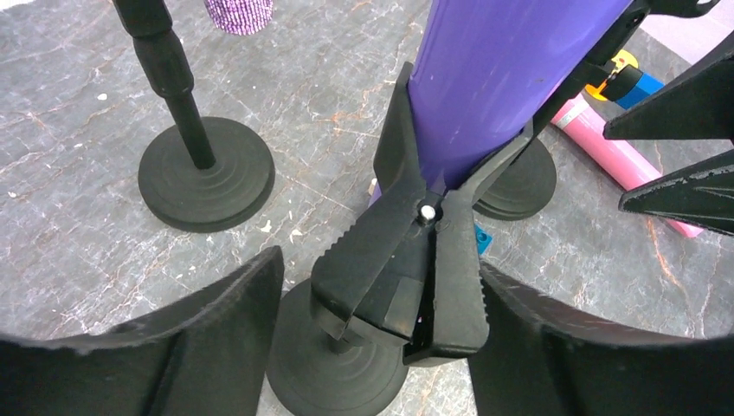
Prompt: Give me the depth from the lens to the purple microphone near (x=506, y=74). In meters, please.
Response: 0.073 meters.

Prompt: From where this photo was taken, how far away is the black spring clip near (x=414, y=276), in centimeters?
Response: 8.1 centimeters.

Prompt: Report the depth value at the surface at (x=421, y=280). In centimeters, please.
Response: 8.1 centimeters.

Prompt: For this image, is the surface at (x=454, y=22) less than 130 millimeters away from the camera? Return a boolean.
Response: True

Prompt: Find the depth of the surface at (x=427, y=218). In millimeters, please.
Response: 85 millimeters.

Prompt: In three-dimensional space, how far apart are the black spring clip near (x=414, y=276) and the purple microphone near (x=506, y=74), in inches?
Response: 1.8 inches.

